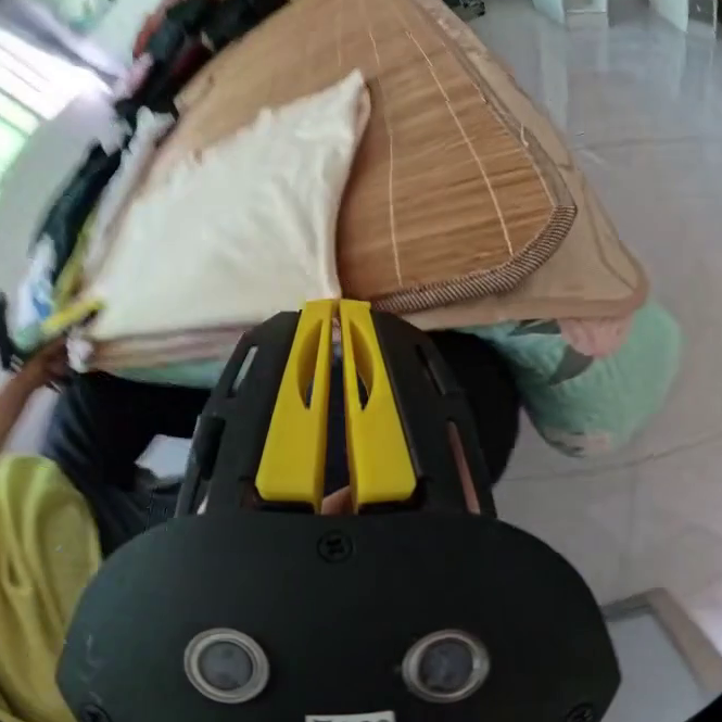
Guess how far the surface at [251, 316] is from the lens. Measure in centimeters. 24.3
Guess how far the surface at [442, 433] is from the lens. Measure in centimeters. 7.5
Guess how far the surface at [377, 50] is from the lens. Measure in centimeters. 35.9
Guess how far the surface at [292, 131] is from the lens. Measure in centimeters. 37.1
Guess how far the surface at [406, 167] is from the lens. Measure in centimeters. 23.6
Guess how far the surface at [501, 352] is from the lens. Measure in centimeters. 21.9
